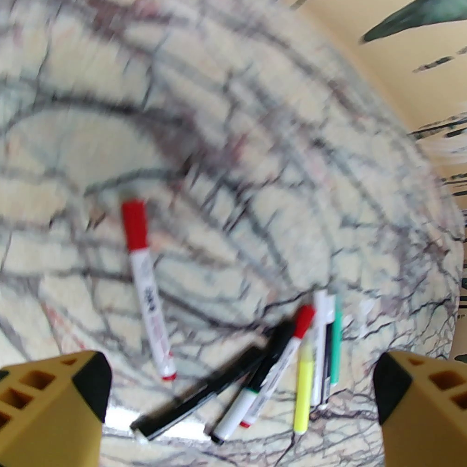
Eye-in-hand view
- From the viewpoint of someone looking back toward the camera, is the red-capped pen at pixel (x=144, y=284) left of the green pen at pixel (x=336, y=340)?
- No.
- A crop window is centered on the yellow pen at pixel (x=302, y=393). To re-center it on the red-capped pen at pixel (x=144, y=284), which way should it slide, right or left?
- Left.
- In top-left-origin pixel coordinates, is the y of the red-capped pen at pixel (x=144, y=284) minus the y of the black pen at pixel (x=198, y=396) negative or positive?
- Negative.
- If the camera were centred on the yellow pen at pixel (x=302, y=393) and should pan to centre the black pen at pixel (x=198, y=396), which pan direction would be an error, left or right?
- Right.
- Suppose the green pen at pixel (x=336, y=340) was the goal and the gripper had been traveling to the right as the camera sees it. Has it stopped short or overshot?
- Stopped short.
